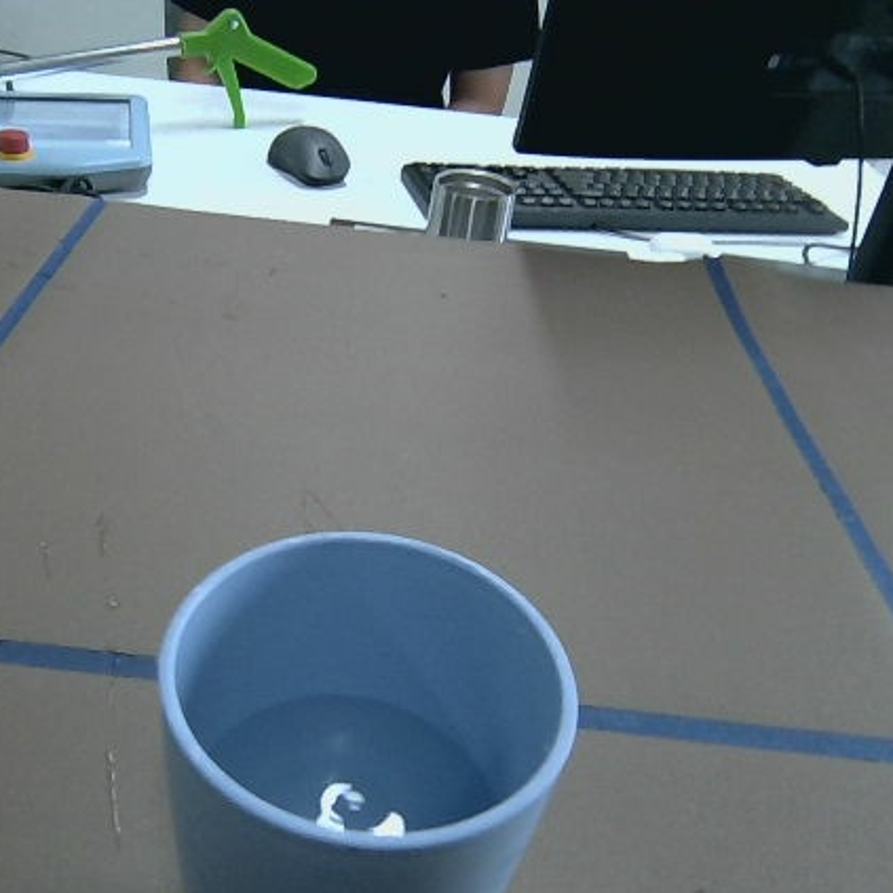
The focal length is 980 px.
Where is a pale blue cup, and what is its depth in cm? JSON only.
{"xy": [368, 695], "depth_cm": 23.6}
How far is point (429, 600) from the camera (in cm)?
21.6
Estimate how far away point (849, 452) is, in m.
0.465
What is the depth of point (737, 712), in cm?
32.4
